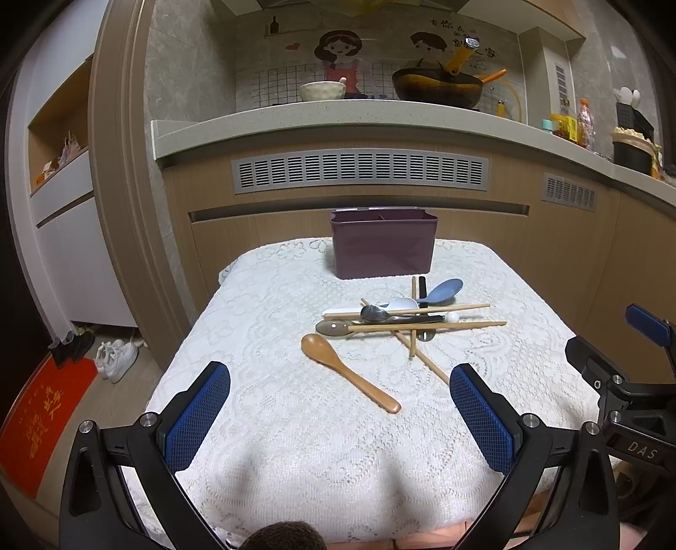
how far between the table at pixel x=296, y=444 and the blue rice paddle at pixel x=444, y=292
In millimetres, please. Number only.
289
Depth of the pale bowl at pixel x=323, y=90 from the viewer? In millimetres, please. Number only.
473
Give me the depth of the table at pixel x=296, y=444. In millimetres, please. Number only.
198
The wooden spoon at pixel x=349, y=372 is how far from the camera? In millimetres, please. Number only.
264
